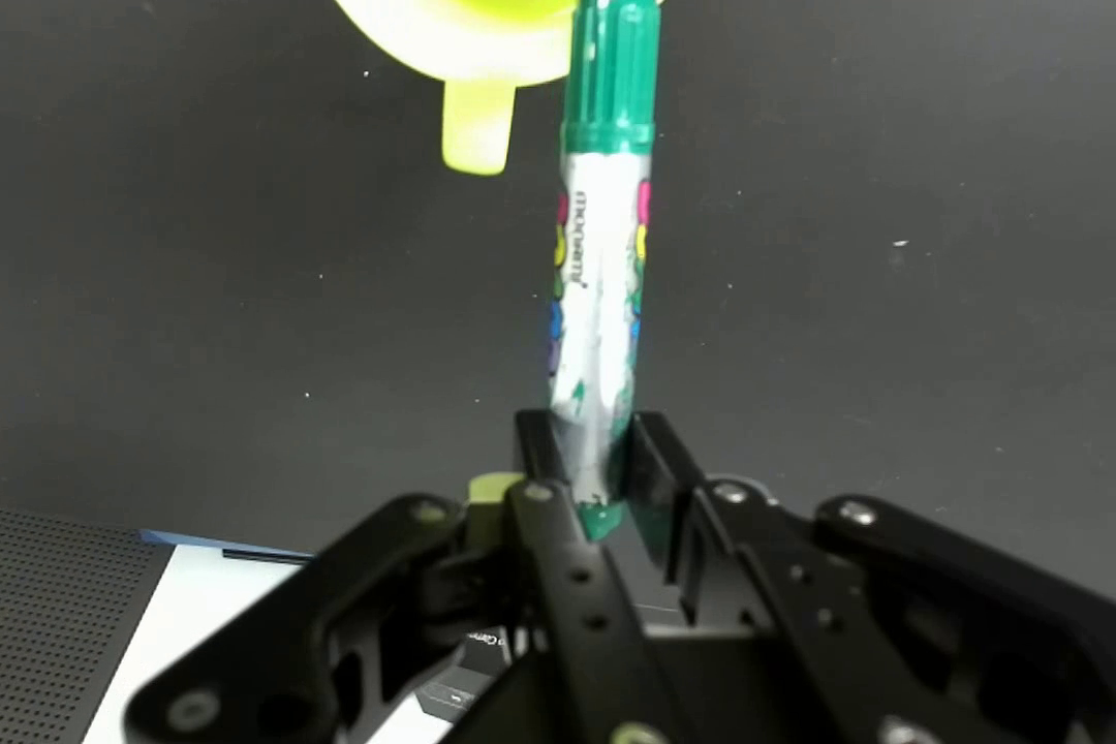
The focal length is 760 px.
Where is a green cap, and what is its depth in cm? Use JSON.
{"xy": [608, 125], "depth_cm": 14.4}
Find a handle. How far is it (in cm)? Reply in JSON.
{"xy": [479, 151], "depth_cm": 20.8}
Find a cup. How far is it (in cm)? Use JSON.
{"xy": [489, 44], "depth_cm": 16.4}
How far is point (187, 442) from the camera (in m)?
0.401
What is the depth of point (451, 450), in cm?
38.5
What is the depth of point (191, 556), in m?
0.905
